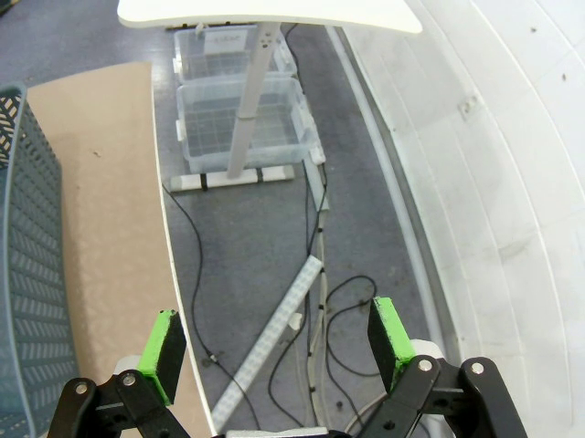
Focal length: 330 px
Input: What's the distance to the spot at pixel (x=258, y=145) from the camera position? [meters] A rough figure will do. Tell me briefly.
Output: Estimated at 1.4 m.
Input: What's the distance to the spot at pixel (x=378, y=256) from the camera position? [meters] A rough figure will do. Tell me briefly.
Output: Estimated at 1.4 m.
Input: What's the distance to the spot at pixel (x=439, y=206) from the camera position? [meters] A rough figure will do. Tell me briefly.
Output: Estimated at 1.3 m.
